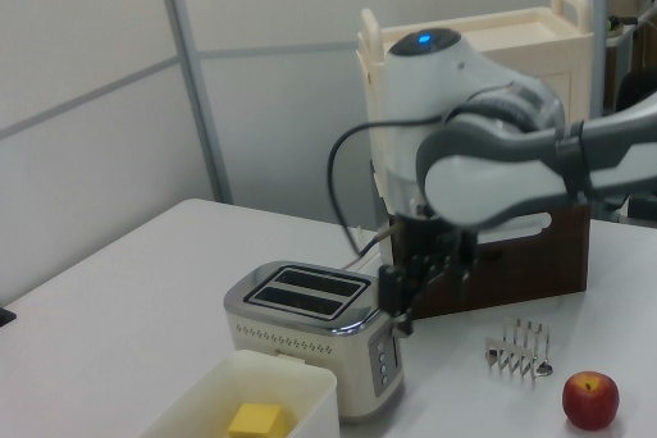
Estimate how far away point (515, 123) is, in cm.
68.1
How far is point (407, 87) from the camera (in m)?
0.727
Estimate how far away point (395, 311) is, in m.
0.885
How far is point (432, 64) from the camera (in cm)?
71.2
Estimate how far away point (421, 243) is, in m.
0.847
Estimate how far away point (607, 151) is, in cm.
60.6
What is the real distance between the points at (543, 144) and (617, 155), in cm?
5.9
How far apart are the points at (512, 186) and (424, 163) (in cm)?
8.1
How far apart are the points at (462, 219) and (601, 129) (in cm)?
14.0
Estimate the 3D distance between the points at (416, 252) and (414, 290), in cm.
5.2
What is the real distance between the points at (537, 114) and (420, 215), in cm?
17.1
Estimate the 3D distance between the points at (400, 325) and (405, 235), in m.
0.122
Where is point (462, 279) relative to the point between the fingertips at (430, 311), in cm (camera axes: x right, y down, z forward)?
3.9, -3.9, -0.4
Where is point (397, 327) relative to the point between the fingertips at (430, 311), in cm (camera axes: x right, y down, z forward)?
-4.0, 1.8, -3.4
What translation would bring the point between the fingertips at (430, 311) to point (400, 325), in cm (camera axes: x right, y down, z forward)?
-3.7, 1.6, -4.4
